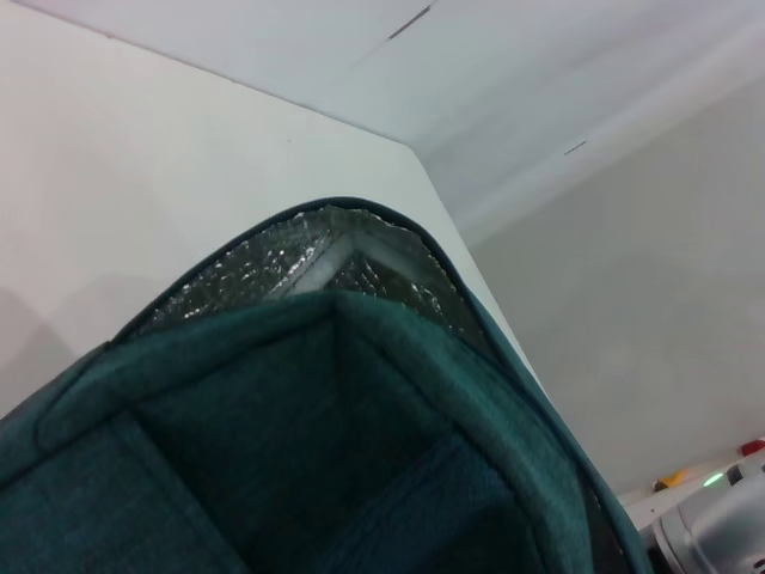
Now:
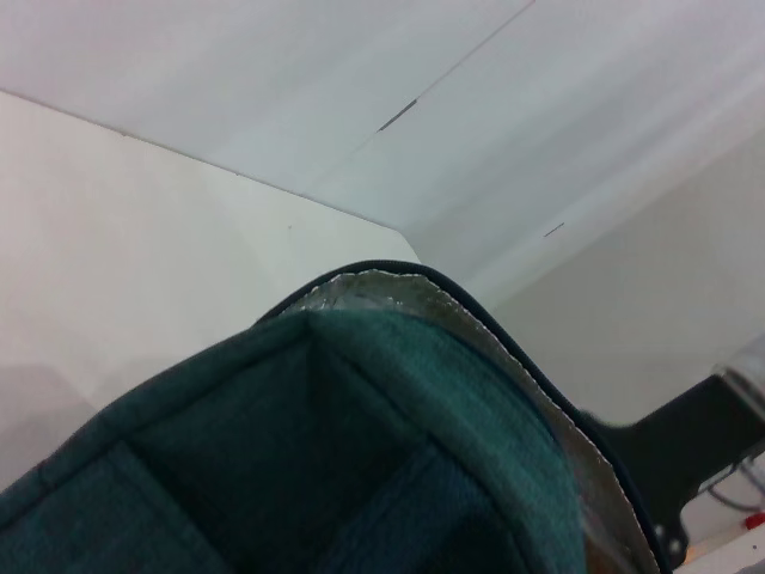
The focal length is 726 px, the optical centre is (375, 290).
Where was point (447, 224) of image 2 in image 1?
[459, 139]
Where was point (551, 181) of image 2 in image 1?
[572, 97]
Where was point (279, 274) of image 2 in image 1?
[273, 191]
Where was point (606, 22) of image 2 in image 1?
out of view
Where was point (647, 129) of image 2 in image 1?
[678, 45]
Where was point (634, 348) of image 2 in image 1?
[645, 272]
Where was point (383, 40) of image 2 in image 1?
out of view
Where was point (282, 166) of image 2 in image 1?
[282, 75]
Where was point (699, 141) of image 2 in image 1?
[734, 60]
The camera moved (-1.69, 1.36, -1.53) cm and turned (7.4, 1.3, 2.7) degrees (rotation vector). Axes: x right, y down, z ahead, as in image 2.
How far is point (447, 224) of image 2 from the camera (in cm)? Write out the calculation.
Same point in image 1: (459, 139)
Lens distortion: small
Corrected for the turn = (459, 139) rotated by (-7.4, -1.3, -2.7) degrees = (436, 232)
Shift in x = 436 - 447 = -11 px
Pixels from centre = 436 - 375 = 61 px
Depth = (focal length * move right - pixels from centre * move ahead) / shift = (726 * (-1.69) - 61 * (-1.53)) / (-11) = (-1226.94 - (-93.33)) / (-11) = -1133.61 / (-11) = 103.1 cm
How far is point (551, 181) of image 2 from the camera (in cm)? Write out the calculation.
Same point in image 1: (572, 97)
Lens distortion: small
Corrected for the turn = (572, 97) rotated by (-7.4, -1.3, -2.7) degrees = (543, 187)
Shift in x = 543 - 551 = -8 px, too small to triangulate
Estimated depth ≈ 108.4 cm
